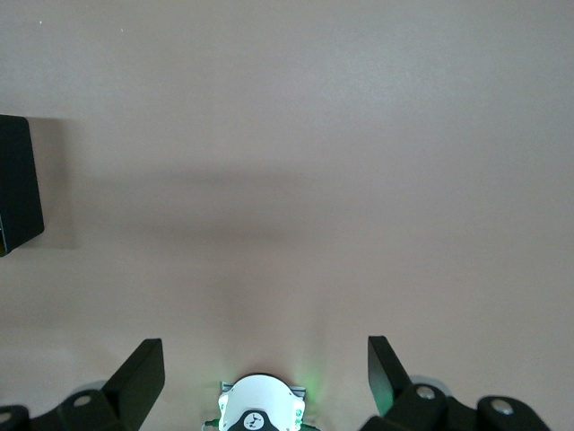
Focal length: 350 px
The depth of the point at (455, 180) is 61 centimeters.
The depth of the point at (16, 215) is 59 centimeters.
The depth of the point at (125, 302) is 72 centimeters.
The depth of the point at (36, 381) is 79 centimeters.
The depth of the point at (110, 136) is 62 centimeters.
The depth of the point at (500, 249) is 64 centimeters.
